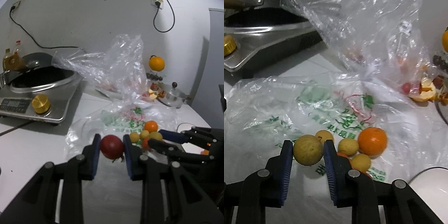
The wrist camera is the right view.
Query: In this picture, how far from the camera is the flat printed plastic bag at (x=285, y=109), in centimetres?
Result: 22.3 cm.
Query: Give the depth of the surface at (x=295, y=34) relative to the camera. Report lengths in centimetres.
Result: 28.4 cm.
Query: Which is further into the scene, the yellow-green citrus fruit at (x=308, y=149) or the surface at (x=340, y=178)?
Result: The yellow-green citrus fruit at (x=308, y=149).
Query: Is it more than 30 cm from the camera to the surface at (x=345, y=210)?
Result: No.
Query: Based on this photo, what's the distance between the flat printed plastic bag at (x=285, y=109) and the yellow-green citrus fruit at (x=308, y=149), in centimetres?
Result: 13.2 cm.
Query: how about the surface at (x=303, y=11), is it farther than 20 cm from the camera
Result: Yes.
